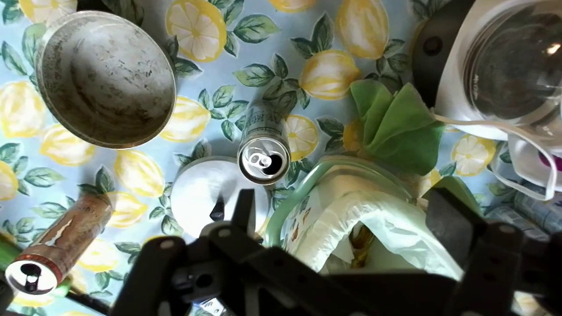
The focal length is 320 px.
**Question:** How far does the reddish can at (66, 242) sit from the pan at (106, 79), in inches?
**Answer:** Roughly 8.5 inches.

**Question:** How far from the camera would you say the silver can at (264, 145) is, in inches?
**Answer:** Roughly 12.7 inches.

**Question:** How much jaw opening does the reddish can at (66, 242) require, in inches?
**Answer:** Roughly 2.1 inches.

